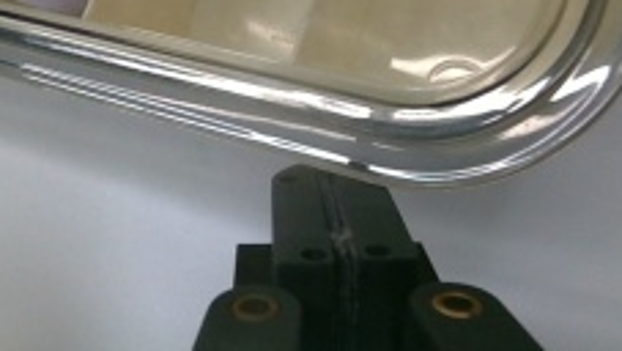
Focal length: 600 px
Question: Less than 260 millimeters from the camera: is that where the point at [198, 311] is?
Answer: yes

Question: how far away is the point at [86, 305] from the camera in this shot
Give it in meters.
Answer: 0.195 meters

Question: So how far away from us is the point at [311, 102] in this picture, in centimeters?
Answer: 9.4 centimeters

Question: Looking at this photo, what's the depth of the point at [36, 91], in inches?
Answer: 8.2 inches

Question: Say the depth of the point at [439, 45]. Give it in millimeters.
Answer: 172 millimeters

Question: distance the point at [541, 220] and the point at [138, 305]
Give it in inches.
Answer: 4.8 inches

